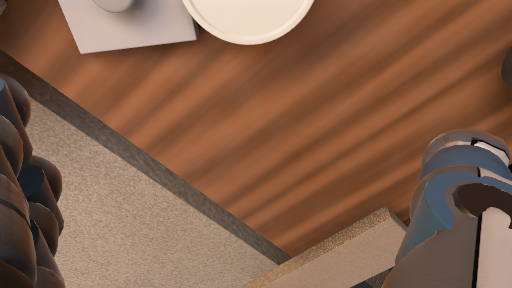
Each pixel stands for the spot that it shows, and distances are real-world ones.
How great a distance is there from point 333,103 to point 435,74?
4.40 inches

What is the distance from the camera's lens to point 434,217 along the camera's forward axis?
7.4 centimetres

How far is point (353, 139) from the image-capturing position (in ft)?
1.386

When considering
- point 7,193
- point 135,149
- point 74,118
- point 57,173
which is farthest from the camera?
point 135,149

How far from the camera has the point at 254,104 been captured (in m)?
0.391

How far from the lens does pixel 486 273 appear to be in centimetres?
6.0

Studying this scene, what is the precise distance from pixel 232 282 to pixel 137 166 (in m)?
0.351

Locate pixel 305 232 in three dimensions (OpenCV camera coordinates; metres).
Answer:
(0.074, 0.133, 0.519)

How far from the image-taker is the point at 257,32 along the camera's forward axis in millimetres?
296

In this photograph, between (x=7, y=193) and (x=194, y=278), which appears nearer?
(x=7, y=193)

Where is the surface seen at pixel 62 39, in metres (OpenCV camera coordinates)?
(-0.191, -0.103, 0.343)

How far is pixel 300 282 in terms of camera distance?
55.0cm

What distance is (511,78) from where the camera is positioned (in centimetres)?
35.4

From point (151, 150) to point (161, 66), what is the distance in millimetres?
112

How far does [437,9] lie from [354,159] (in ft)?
0.623

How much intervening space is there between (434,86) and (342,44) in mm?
120

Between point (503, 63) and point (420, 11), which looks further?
point (503, 63)

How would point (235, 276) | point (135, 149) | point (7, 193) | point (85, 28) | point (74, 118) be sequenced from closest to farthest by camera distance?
point (7, 193) → point (85, 28) → point (74, 118) → point (135, 149) → point (235, 276)

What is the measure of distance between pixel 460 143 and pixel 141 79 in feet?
1.084

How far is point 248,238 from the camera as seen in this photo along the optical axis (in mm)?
692

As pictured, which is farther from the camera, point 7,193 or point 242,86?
point 242,86

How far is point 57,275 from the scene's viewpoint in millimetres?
86

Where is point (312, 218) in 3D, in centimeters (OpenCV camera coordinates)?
(8.2, 10.8, 50.2)
